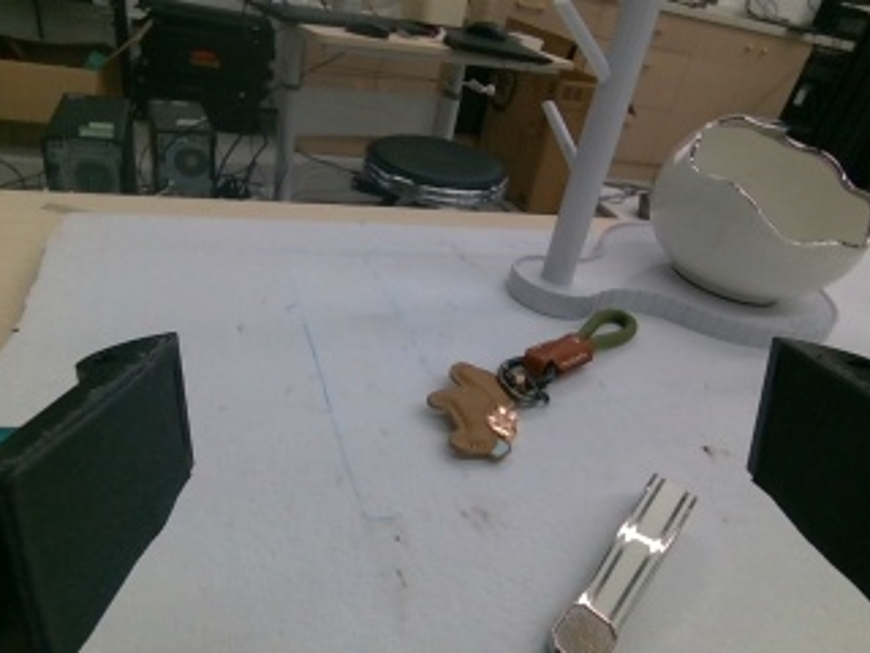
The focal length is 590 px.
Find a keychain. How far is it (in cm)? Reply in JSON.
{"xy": [485, 401], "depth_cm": 26.5}
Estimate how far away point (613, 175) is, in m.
3.062
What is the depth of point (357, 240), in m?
0.406
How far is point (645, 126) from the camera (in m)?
2.969
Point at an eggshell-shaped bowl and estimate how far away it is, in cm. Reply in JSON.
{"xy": [765, 221], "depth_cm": 34.3}
